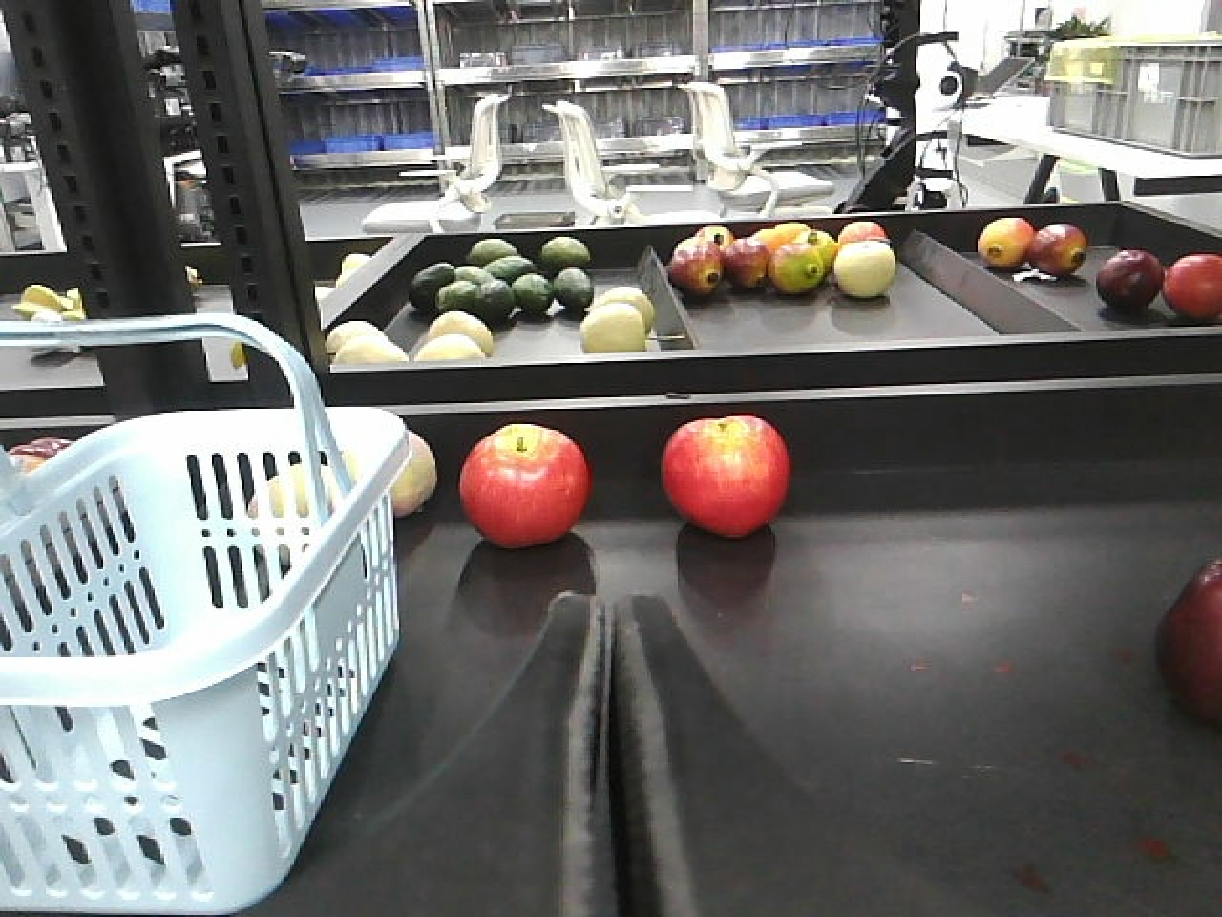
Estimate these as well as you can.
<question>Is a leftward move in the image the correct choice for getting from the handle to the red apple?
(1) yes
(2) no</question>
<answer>(2)</answer>
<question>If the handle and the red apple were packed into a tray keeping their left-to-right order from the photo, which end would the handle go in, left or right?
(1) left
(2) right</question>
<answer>(1)</answer>
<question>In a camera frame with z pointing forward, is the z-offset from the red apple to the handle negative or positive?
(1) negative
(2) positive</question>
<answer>(1)</answer>
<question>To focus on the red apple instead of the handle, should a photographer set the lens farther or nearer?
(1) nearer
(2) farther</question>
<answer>(2)</answer>
